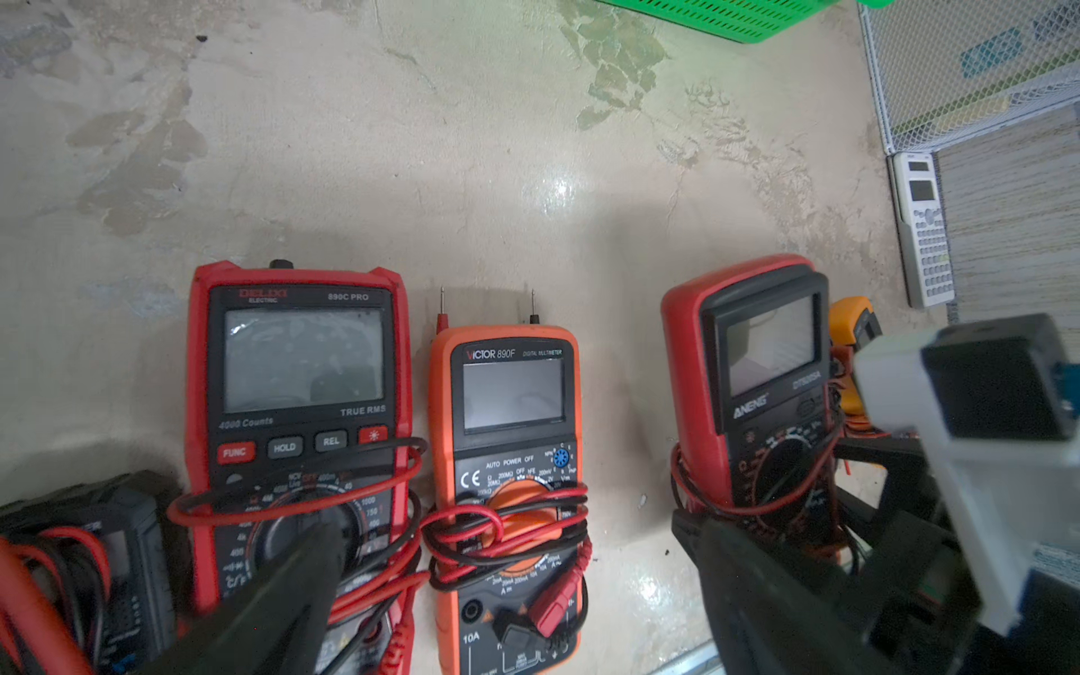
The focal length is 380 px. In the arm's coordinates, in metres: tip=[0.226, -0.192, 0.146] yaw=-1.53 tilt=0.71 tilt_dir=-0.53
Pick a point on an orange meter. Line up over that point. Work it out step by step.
Orange meter: pixel (507, 408)
Going straight down, the gripper lands at: (443, 466)
Error right in the picture ≈ 0.031 m
Error up in the picture ≈ 0.024 m
Picture right, in the arm's axes = (cos(yaw), sin(yaw)) = (cos(-1.53), sin(-1.53)) = (0.041, -0.999)
Picture up, in the arm's axes = (-sin(yaw), cos(yaw)) = (0.999, 0.041)
Move = error right * picture right + error up * picture up = 0.031 * (0.041, -0.999) + 0.024 * (0.999, 0.041) = (0.025, -0.030) m
New position = tip + move = (0.226, -0.192) + (0.025, -0.030) = (0.251, -0.222) m
Length of the move = sqrt(0.025^2 + (-0.030)^2) = 0.039 m
Lined up already (within 0.02 m)? 0.039 >= 0.02, so no
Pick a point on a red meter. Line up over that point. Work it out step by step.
Red meter: pixel (297, 361)
Going straight down, the gripper lands at: (443, 466)
Error right in the picture ≈ -0.060 m
Error up in the picture ≈ 0.043 m
Picture right, in the arm's axes = (cos(yaw), sin(yaw)) = (cos(-1.53), sin(-1.53)) = (0.041, -0.999)
Picture up, in the arm's axes = (-sin(yaw), cos(yaw)) = (0.999, 0.041)
Move = error right * picture right + error up * picture up = -0.060 * (0.041, -0.999) + 0.043 * (0.999, 0.041) = (0.040, 0.062) m
New position = tip + move = (0.226, -0.192) + (0.040, 0.062) = (0.266, -0.130) m
Length of the move = sqrt(0.040^2 + 0.062^2) = 0.074 m
Lined up already (within 0.02 m)? 0.074 >= 0.02, so no
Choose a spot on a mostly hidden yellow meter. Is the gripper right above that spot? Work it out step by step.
Mostly hidden yellow meter: pixel (850, 315)
Going straight down, the gripper lands at: (443, 466)
Error right in the picture ≈ 0.351 m
Error up in the picture ≈ 0.086 m
Picture right, in the arm's axes = (cos(yaw), sin(yaw)) = (cos(-1.53), sin(-1.53)) = (0.041, -0.999)
Picture up, in the arm's axes = (-sin(yaw), cos(yaw)) = (0.999, 0.041)
Move = error right * picture right + error up * picture up = 0.351 * (0.041, -0.999) + 0.086 * (0.999, 0.041) = (0.100, -0.347) m
New position = tip + move = (0.226, -0.192) + (0.100, -0.347) = (0.326, -0.539) m
Length of the move = sqrt(0.100^2 + (-0.347)^2) = 0.361 m
Lined up (within 0.02 m)? 0.361 >= 0.02, so no
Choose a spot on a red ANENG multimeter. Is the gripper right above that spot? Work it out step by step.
Red ANENG multimeter: pixel (759, 374)
Going straight down, the gripper lands at: (443, 466)
Error right in the picture ≈ 0.143 m
Error up in the picture ≈ 0.038 m
Picture right, in the arm's axes = (cos(yaw), sin(yaw)) = (cos(-1.53), sin(-1.53)) = (0.041, -0.999)
Picture up, in the arm's axes = (-sin(yaw), cos(yaw)) = (0.999, 0.041)
Move = error right * picture right + error up * picture up = 0.143 * (0.041, -0.999) + 0.038 * (0.999, 0.041) = (0.044, -0.141) m
New position = tip + move = (0.226, -0.192) + (0.044, -0.141) = (0.270, -0.333) m
Length of the move = sqrt(0.044^2 + (-0.141)^2) = 0.148 m
Lined up (within 0.02 m)? 0.148 >= 0.02, so no
